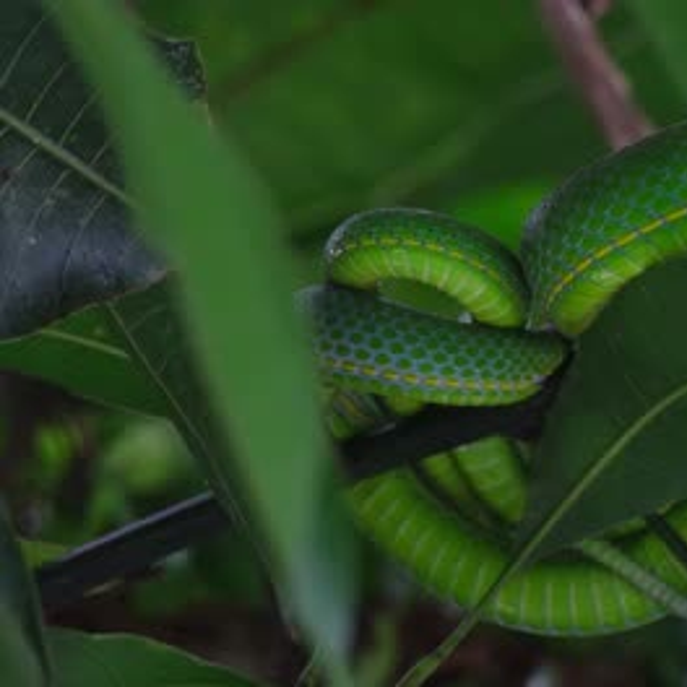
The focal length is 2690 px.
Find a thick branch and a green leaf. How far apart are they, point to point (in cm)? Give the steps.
Thick branch: at (212, 519), depth ≈ 79.9 cm
Green leaf: at (662, 399), depth ≈ 81.9 cm
Difference across the image ≈ 13.9 cm
Depth difference = 81.9 − 79.9 = 2.0 cm
Distance = √(difference across the image² + depth difference²) = √(13.9² + 2.0²) = 14.0 cm
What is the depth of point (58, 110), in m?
0.76
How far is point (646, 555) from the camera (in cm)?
92.4
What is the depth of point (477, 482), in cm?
93.0
